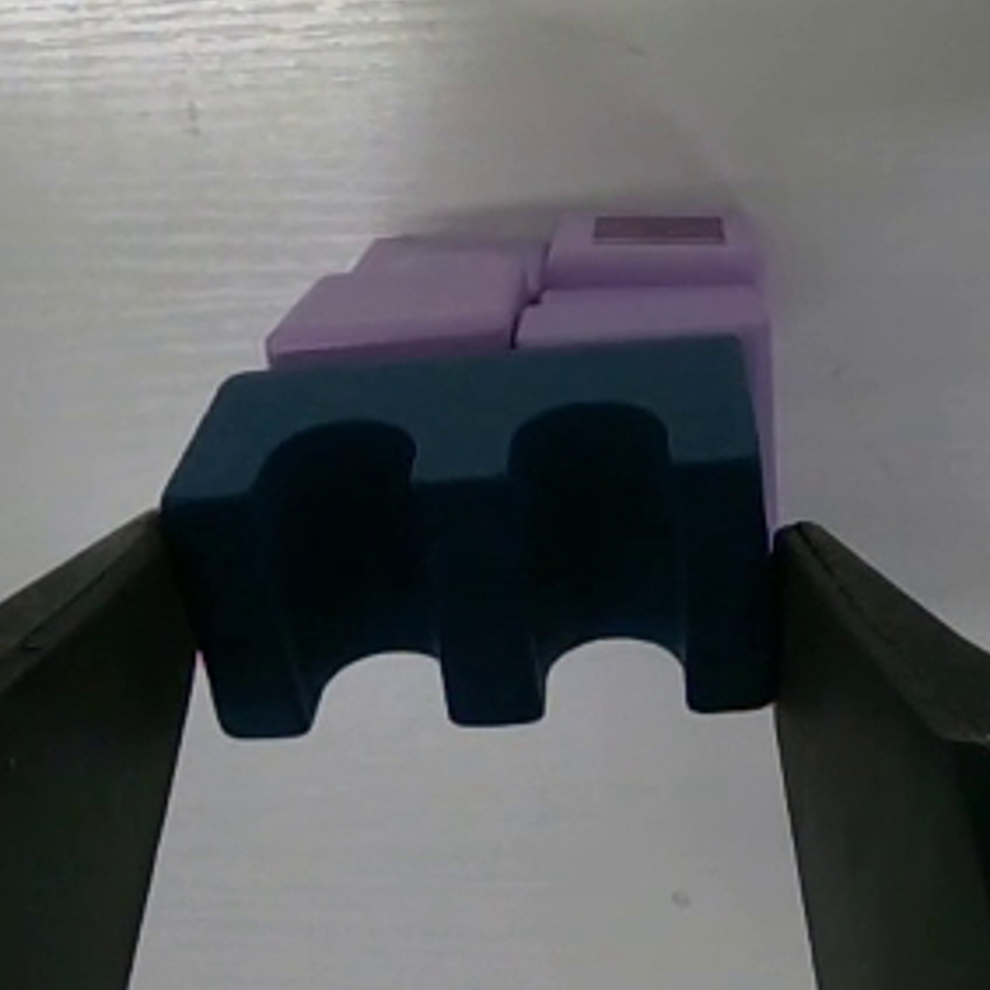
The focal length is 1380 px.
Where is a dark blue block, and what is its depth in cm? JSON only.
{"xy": [491, 515], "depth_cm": 13.6}
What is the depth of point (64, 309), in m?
0.23
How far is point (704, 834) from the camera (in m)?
0.25
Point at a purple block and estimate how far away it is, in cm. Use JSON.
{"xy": [617, 313], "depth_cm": 16.7}
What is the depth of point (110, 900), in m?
0.12
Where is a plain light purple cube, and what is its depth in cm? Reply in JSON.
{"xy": [687, 246], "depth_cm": 19.0}
